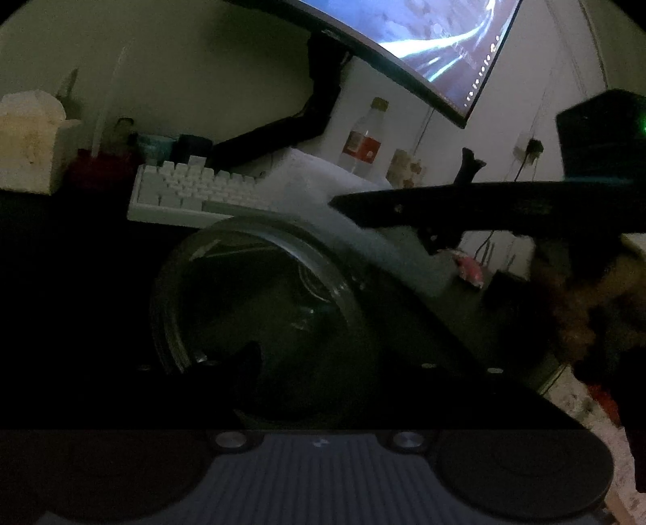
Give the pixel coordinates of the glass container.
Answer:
(259, 307)

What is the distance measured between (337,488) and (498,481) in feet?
0.108

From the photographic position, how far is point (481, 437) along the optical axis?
57 mm

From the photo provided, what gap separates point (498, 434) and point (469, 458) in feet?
0.042

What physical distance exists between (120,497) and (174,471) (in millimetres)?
14

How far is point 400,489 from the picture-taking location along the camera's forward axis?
0.150 ft

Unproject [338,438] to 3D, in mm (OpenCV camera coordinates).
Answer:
(5, 37, 62)

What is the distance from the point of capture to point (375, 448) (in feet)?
0.192

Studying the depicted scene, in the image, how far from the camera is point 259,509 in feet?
0.135

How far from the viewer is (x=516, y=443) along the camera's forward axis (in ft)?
0.171

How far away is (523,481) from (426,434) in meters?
0.027

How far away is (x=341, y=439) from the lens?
6.2 centimetres

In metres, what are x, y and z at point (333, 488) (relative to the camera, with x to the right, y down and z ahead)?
(0.003, 0.040, 0.047)

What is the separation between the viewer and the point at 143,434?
0.057 m

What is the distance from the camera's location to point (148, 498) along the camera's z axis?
38 millimetres
